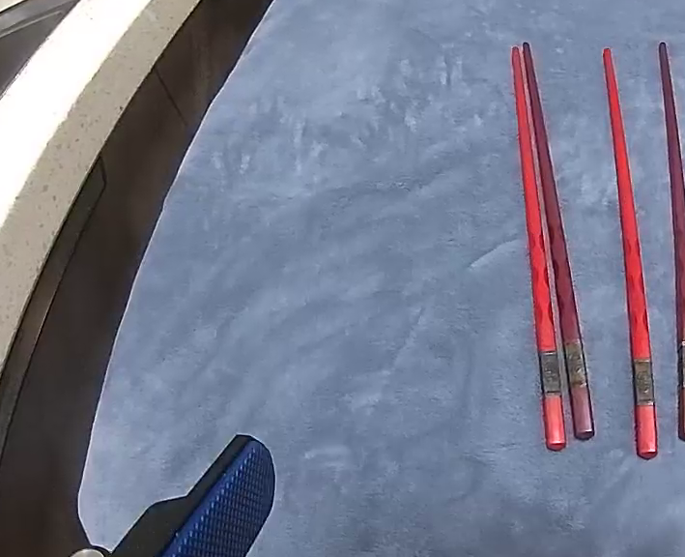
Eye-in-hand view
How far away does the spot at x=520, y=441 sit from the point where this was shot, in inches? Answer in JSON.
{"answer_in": 8.4}
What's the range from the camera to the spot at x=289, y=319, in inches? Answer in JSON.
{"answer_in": 11.0}
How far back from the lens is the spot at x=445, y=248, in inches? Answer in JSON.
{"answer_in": 10.7}
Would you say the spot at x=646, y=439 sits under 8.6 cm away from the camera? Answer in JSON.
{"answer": false}
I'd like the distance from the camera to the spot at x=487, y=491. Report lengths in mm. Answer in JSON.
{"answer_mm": 208}
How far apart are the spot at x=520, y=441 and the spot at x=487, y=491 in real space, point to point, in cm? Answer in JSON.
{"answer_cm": 2.3}
